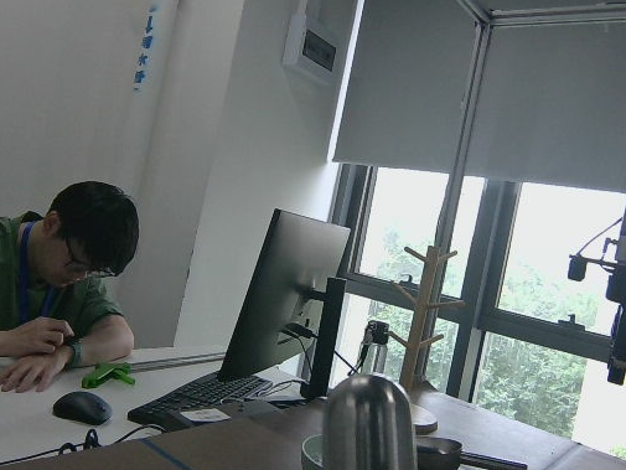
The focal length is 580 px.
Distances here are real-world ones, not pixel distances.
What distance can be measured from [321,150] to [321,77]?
1.279 feet

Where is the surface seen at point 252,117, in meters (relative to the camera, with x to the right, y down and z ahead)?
(-0.278, -0.540, 2.648)

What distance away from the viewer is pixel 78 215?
138.3 centimetres

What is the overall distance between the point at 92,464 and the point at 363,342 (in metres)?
0.807

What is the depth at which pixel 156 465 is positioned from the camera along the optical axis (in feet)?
2.397

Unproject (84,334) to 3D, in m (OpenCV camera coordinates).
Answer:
(-0.592, 0.258, 1.521)

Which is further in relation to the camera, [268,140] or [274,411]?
[268,140]

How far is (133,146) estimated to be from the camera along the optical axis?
2.663m

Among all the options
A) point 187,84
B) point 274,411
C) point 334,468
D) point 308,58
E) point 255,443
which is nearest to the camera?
point 334,468

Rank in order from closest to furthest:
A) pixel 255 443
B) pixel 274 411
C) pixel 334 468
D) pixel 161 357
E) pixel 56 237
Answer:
pixel 334 468 < pixel 255 443 < pixel 274 411 < pixel 56 237 < pixel 161 357

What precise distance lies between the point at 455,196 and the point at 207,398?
0.751m

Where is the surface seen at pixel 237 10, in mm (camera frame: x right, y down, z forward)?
(-327, -974, 2504)

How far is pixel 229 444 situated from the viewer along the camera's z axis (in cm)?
83.9

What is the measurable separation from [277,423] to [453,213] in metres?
0.701

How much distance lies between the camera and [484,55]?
4.724 ft

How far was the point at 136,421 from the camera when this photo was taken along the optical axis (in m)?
1.135

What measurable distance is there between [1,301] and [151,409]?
498 mm

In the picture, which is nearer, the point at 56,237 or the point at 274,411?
the point at 274,411

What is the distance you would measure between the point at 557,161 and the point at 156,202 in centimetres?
179.7

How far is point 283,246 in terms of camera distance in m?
1.070

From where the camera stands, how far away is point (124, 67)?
2.760 meters

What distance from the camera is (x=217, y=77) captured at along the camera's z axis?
252.3 centimetres
